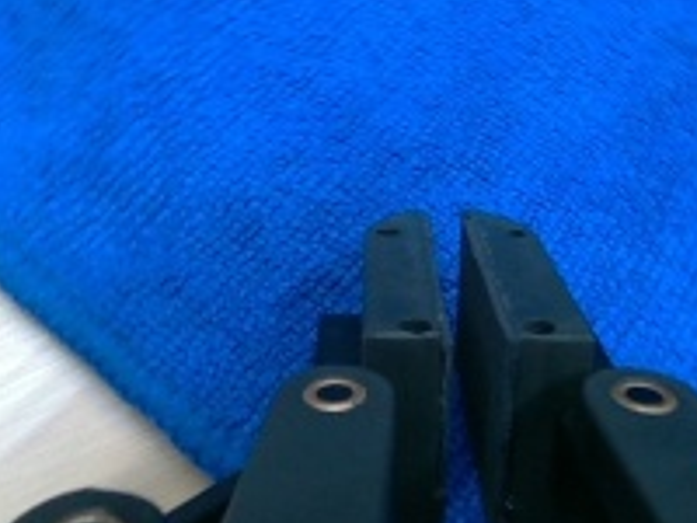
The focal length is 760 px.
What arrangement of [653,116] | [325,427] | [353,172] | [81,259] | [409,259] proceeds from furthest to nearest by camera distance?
[653,116], [353,172], [81,259], [409,259], [325,427]

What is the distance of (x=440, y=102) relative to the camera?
147 mm

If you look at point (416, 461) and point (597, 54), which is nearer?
point (416, 461)

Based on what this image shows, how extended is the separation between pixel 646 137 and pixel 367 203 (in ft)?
0.209

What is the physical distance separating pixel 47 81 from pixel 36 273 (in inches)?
1.46

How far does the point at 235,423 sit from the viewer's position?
103 mm

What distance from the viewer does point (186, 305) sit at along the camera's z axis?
0.112m

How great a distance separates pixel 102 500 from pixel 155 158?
0.071 metres

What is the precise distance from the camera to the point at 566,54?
16.0 cm

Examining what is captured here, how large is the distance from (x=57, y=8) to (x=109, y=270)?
55 millimetres

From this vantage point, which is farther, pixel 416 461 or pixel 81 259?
pixel 81 259

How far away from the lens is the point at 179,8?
14.2cm

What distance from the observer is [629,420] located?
6.5 centimetres

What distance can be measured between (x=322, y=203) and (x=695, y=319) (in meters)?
0.071

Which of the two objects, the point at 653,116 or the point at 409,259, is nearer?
the point at 409,259

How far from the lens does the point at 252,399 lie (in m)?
0.106

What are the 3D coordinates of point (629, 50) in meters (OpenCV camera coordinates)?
(0.062, -0.046, 0.162)

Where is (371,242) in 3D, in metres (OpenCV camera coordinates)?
(0.003, -0.002, 0.096)

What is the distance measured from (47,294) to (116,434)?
0.86 inches

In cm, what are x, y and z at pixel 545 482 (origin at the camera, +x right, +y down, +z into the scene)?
(2.0, 2.3, 7.8)

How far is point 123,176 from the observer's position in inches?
4.70

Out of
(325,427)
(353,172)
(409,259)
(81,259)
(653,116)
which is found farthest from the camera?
(653,116)

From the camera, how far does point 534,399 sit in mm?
75
